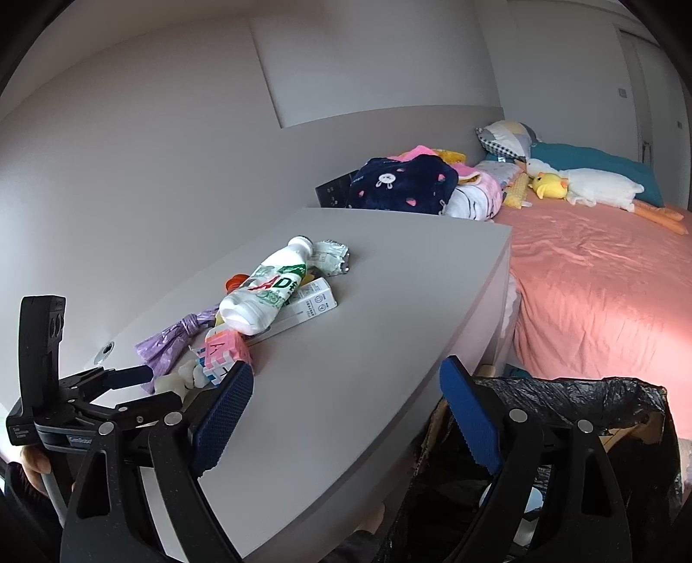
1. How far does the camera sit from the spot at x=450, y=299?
~25.1 cm
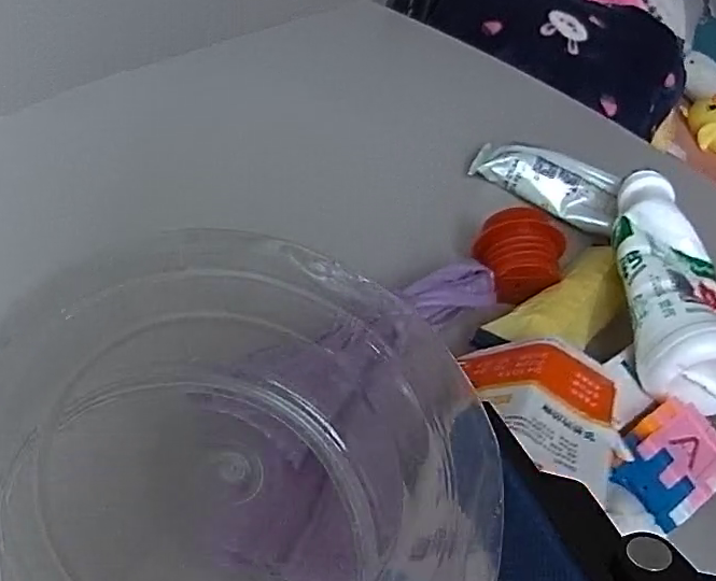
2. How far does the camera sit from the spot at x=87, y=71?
~33.9 cm
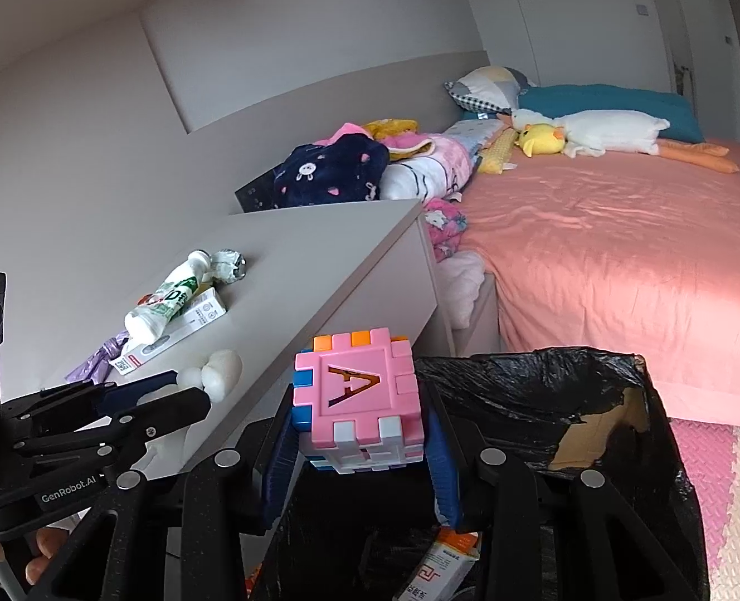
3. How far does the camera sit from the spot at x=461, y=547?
~30.3 cm
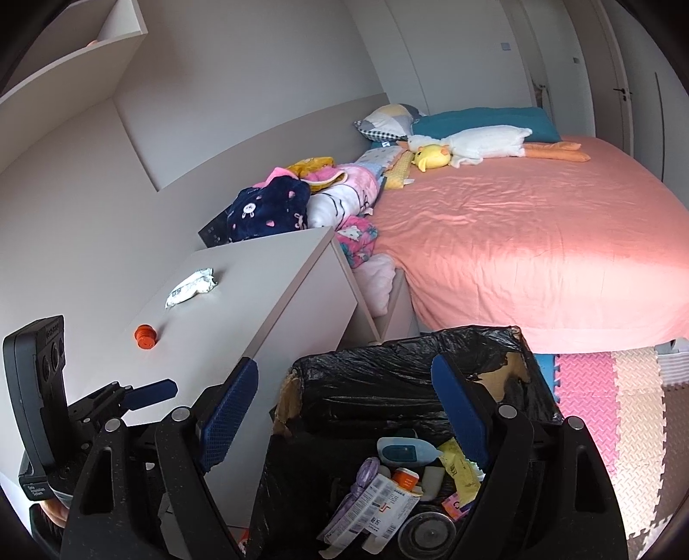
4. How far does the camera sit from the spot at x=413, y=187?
~113.3 cm
